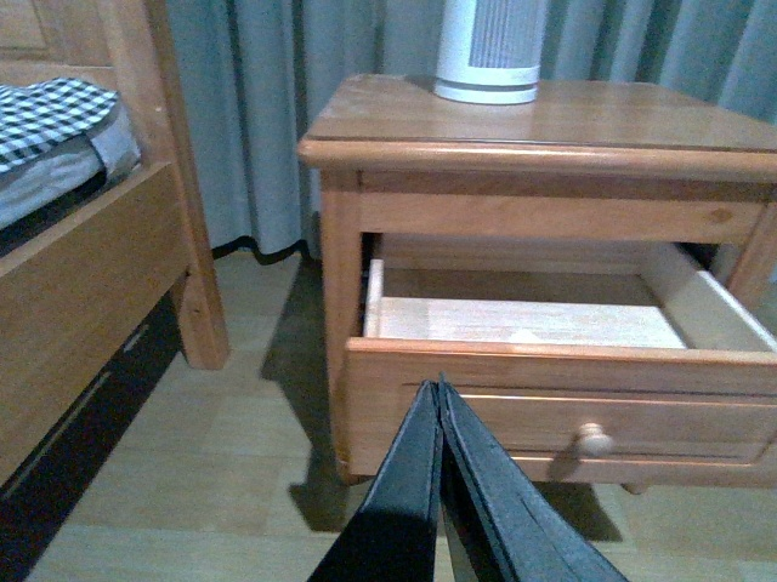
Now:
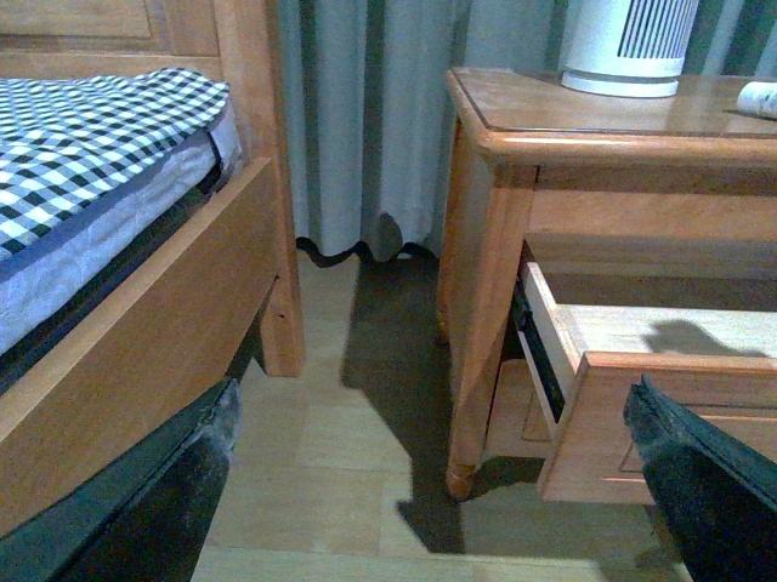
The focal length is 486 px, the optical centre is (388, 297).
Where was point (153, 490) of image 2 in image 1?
on the gripper
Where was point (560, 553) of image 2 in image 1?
hidden
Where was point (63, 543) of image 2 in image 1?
on the gripper
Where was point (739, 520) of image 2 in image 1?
on the gripper
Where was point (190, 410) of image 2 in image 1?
on the gripper
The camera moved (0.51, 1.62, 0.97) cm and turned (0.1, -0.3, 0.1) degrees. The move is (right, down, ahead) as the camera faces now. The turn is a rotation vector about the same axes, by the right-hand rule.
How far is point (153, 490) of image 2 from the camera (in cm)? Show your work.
Match in image 1: it moves with the camera, so can't triangulate
Depth ~ 7.0 cm
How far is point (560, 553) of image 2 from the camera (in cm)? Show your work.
Match in image 1: hidden, so can't triangulate
Depth ~ 57.8 cm
